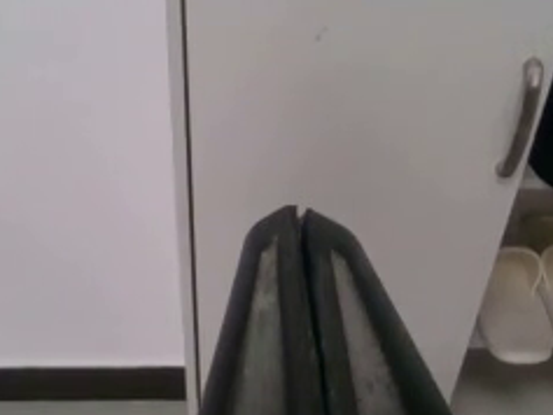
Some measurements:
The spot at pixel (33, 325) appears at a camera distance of 112.2 centimetres.
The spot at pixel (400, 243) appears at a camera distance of 66.0 centimetres.
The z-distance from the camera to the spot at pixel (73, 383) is 119.4 centimetres.
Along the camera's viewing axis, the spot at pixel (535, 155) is 73.9 centimetres out.
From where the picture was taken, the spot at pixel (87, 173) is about 95.8 centimetres away.
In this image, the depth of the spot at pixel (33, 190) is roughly 96.9 centimetres.
